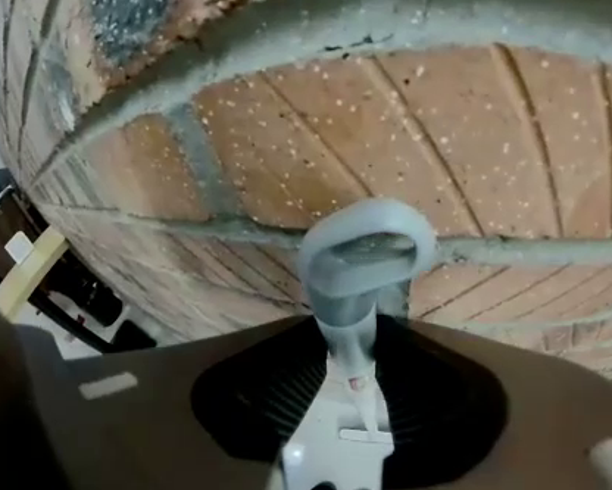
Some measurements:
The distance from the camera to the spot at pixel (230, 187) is 7.2 centimetres.
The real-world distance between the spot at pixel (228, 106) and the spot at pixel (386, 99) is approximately 3.8 centimetres.
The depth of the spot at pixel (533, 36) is 1.4 centimetres.
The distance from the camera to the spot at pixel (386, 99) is 3.4 centimetres.
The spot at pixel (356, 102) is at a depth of 3.7 centimetres.
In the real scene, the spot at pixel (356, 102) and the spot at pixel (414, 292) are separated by 7.3 centimetres, point to point.
